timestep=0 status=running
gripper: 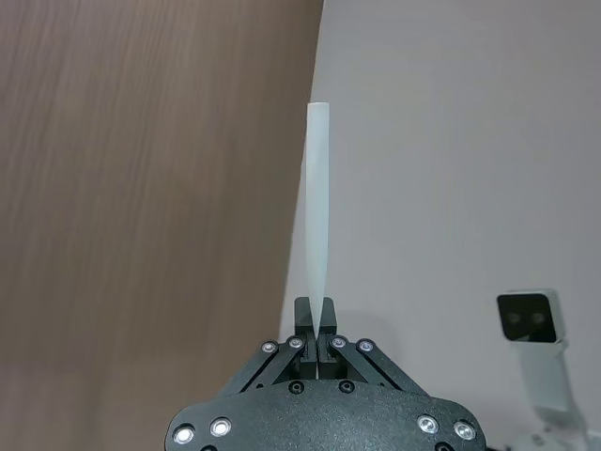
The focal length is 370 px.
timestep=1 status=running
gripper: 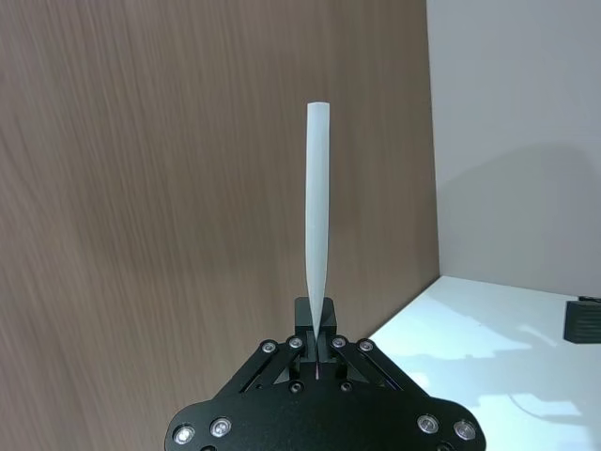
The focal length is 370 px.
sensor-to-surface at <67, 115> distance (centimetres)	26.5
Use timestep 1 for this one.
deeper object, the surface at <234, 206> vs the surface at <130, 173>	surface at <234, 206>
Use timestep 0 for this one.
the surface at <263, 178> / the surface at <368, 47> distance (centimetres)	33.6
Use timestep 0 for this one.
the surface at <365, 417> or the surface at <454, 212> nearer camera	surface at <365, 417>
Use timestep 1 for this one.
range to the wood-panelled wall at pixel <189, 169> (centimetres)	34.2
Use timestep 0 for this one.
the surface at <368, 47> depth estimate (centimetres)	72.2
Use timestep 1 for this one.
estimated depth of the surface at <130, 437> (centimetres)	32.0
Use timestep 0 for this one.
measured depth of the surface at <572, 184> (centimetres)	52.6
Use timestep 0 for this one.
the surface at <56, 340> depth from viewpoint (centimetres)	34.9
